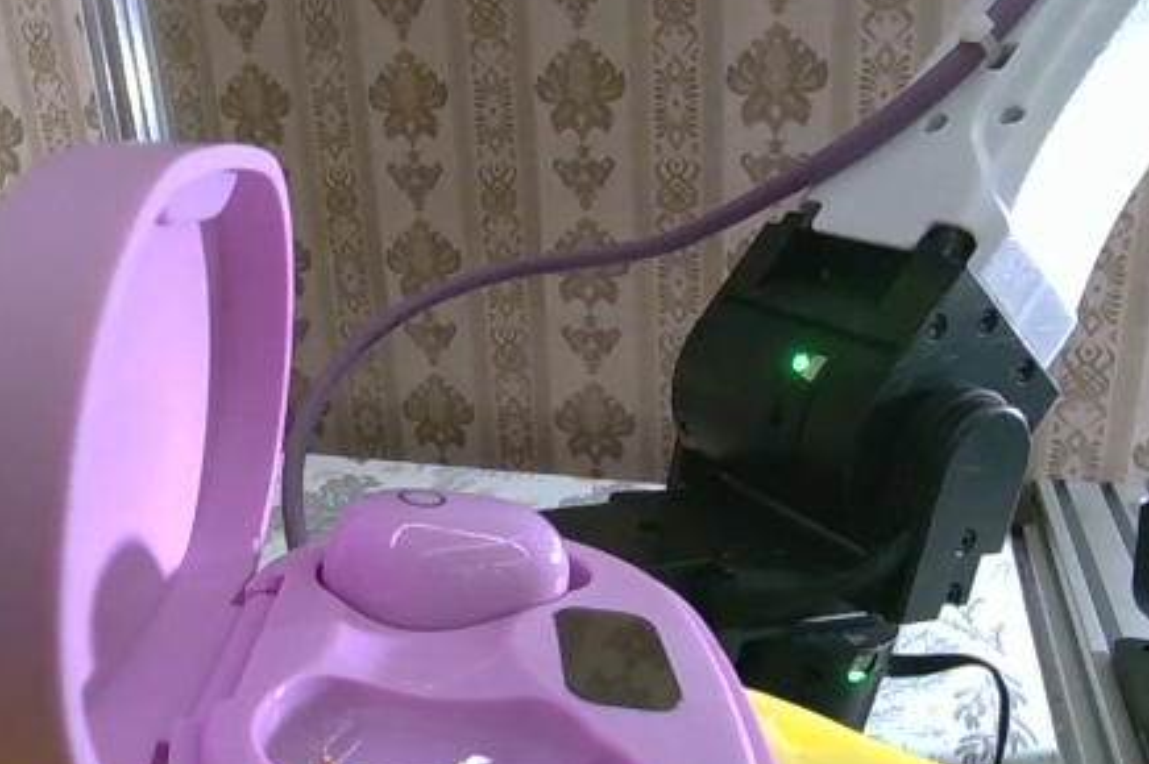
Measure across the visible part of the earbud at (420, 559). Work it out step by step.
Physical size ≈ 2.4 cm
Opposite edges: (322, 559), (567, 559)
Size in the image = 567 - 322 = 245 px
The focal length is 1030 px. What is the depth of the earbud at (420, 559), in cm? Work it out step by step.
Distance from the camera = focal length × physical size / size in the image = 1030 × 2.4 / 245 = 10.1 cm
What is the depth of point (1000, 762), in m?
0.479
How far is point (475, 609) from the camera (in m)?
0.093
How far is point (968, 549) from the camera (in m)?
0.240
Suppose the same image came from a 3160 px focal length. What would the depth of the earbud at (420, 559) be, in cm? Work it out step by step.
Distance from the camera = focal length × physical size / size in the image = 3160 × 2.4 / 245 = 31.0 cm
